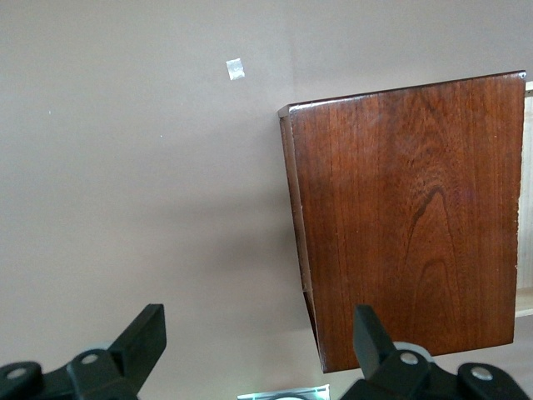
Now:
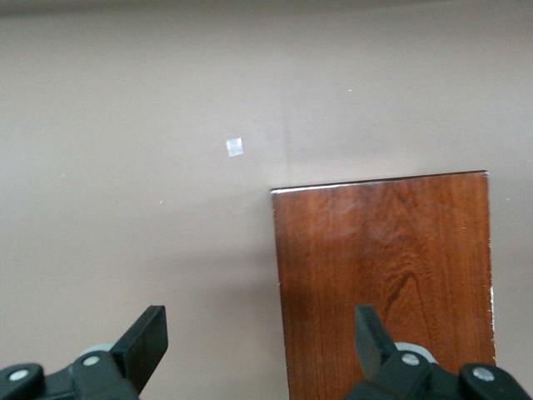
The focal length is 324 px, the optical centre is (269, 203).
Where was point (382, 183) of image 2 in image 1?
[410, 91]
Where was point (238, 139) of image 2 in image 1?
[238, 60]
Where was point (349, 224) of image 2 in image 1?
[374, 139]
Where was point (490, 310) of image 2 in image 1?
[516, 220]
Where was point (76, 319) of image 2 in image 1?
[88, 263]
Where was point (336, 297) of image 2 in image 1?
[360, 218]
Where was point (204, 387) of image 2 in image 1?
[223, 317]
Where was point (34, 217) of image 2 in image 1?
[26, 162]
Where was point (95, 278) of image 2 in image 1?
[101, 221]
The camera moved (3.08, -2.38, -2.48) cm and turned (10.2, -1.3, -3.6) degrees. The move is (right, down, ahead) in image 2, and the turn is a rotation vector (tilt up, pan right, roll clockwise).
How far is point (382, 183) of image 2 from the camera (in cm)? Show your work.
Same point in image 1: (410, 91)
Lens distortion: small
Without the rotation = (410, 91) rotated by (-10.2, 1.3, 3.6) degrees = (418, 160)
Disparity in x = 418 - 382 = 36 px
Pixels from centre = 418 - 269 = 149 px
Depth = (focal length * move right - pixels from centre * move ahead) / disparity = (324 * 3.08 - 149 * (-2.48)) / 36 = (997.92 - (-369.52)) / 36 = 1367.44 / 36 = 38.0 cm
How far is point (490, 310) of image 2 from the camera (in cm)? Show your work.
Same point in image 1: (516, 220)
Lens distortion: small
Without the rotation = (516, 220) rotated by (-10.2, 1.3, 3.6) degrees = (532, 297)
Disparity in x = 532 - 490 = 42 px
Pixels from centre = 532 - 269 = 263 px
Depth = (focal length * move right - pixels from centre * move ahead) / disparity = (324 * 3.08 - 263 * (-2.48)) / 42 = (997.92 - (-652.24)) / 42 = 1650.16 / 42 = 39.3 cm
